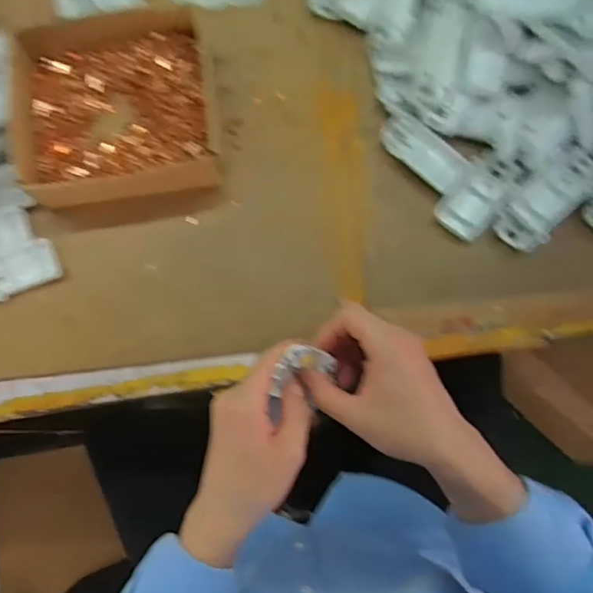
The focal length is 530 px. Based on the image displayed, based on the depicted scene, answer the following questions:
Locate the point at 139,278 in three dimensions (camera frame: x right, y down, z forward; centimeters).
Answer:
(-17.6, -1.5, 57.6)

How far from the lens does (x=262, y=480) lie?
0.354 m

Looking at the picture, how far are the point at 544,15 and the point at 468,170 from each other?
0.141 metres

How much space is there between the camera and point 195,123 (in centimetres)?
58.5

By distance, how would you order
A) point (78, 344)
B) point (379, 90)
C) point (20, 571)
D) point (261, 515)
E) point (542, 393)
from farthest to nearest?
1. point (542, 393)
2. point (20, 571)
3. point (379, 90)
4. point (78, 344)
5. point (261, 515)

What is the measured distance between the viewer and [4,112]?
551 mm

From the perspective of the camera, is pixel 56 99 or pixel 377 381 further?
pixel 56 99

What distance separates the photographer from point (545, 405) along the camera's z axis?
109.7 cm

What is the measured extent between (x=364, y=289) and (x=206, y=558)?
1.060 feet

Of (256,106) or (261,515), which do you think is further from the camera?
(256,106)

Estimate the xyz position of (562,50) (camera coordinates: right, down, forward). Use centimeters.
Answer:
(23.3, -21.3, 53.5)

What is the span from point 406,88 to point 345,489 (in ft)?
1.551

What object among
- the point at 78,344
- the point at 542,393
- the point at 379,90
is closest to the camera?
the point at 78,344

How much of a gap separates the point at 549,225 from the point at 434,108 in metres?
0.163

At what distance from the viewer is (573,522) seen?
1.256 ft

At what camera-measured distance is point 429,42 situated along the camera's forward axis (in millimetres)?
593

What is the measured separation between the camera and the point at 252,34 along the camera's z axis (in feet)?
2.102

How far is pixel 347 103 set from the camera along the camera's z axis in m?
0.617

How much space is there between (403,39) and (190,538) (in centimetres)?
52.9

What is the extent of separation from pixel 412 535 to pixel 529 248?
1.049 ft

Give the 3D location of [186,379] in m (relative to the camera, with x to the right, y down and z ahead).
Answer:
(-0.123, 0.094, 0.560)

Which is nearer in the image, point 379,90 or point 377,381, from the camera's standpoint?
point 377,381

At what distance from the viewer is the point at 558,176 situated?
0.584 m
